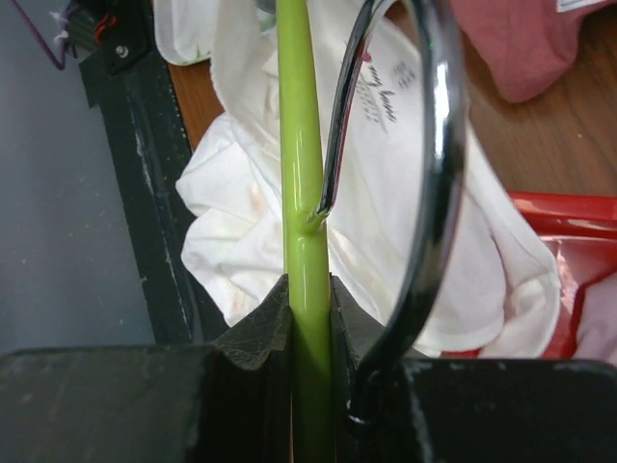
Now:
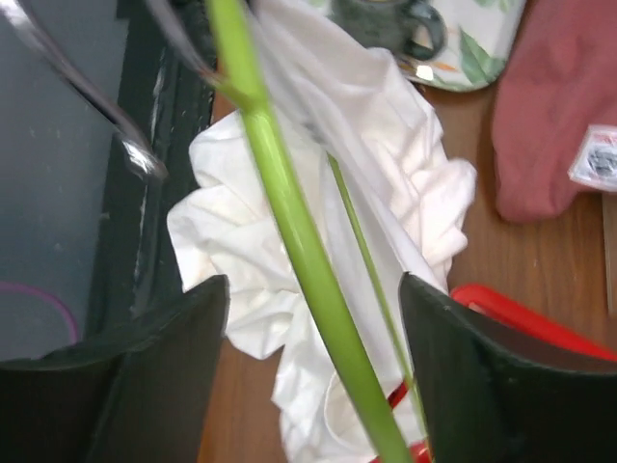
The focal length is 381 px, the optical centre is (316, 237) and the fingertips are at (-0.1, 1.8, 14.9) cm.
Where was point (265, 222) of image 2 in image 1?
[260, 224]
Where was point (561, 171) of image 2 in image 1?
[549, 10]
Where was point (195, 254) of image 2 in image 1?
[221, 283]
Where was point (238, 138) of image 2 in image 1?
[211, 158]
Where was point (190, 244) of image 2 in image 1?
[212, 275]
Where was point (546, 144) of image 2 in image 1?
out of view
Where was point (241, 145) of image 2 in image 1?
[215, 163]
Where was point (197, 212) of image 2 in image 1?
[198, 244]
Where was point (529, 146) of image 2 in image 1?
[496, 3]
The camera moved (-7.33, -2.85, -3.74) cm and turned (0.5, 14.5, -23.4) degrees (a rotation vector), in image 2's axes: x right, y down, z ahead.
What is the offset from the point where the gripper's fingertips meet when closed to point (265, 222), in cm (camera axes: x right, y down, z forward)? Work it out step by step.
In image 1: (260, 224)
Lens distortion: small
Without the rotation = (260, 224) rotated by (-0.5, -14.5, 23.4) degrees = (168, 183)
Disparity in x = 168 - 265 = -97 px
Pixels from centre = 168 - 316 = -148 px
Depth = (focal length * move right - pixels from centre * move ahead) / disparity = (381 * (-7.33) - (-148) * (-3.74)) / (-97) = (-2792.73 - 553.52) / (-97) = -3346.25 / (-97) = 34.5 cm
Right of the camera = (x - centre x) * depth / focal length = (265 - 316) * 34.5 / 381 = -4.6 cm
Down from the camera = (y - centre y) * depth / focal length = (222 - 237) * 34.5 / 381 = -1.4 cm
From the fingertips = (right, down, depth) - fingertips = (-4.6, -1.4, 34.5) - (-0.1, 1.8, 14.9) = (-4.5, -3.2, 19.6) cm
Between the fingers? no
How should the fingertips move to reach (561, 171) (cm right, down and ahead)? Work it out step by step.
In image 1: (549, 10)
Lens distortion: small
Without the rotation = (549, 10) rotated by (-0.5, -14.5, 23.4) degrees = (492, 122)
Disparity in x = 492 - 561 = -69 px
Pixels from centre = 492 - 316 = 176 px
Depth = (focal length * move right - pixels from centre * move ahead) / disparity = (381 * (-7.33) - 176 * (-3.74)) / (-69) = (-2792.73 - (-658.24)) / (-69) = -2134.49 / (-69) = 30.9 cm
Right of the camera ≈ 20.2 cm
Down from the camera ≈ -5.5 cm
From the fingertips = (right, down, depth) - fingertips = (20.2, -5.5, 30.9) - (-0.1, 1.8, 14.9) = (20.3, -7.3, 16.0) cm
Between the fingers? no
